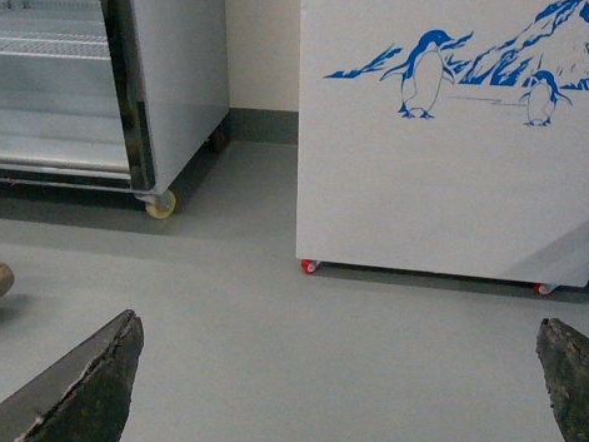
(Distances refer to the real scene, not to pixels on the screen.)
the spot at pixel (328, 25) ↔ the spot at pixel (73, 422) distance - 68.6 cm
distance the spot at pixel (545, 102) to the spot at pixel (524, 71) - 5.4 cm
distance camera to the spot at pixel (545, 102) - 69.0 cm
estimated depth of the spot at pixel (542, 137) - 71.6 cm
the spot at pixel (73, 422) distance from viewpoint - 7.4 cm
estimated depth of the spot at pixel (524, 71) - 67.5 cm
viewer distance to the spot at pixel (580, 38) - 64.4 cm
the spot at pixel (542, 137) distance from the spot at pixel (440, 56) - 19.0 cm
